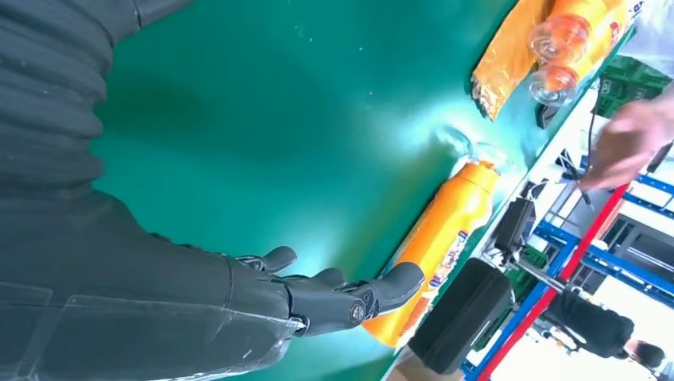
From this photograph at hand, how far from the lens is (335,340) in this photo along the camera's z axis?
1.624 ft

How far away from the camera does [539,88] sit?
46.5cm

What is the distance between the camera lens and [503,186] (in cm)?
64.6

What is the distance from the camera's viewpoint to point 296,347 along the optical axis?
1.410ft

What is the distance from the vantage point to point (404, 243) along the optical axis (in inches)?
18.07

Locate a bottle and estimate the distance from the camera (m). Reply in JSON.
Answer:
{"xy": [434, 247], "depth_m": 0.420}
